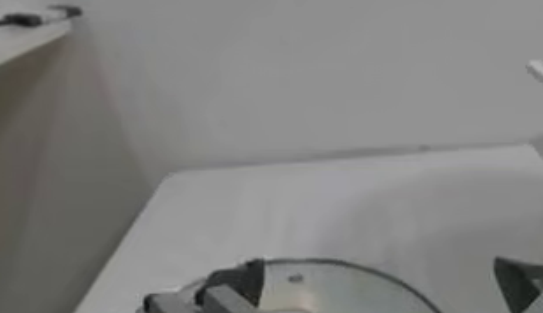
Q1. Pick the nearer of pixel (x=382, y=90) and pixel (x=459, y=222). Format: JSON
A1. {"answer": "pixel (x=459, y=222)"}

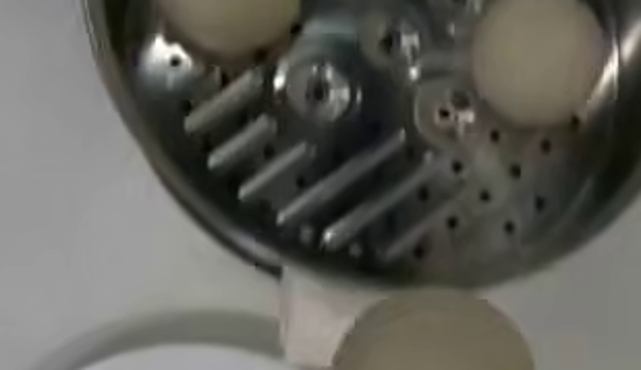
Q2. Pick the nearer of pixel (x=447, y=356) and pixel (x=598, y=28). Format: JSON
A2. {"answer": "pixel (x=447, y=356)"}

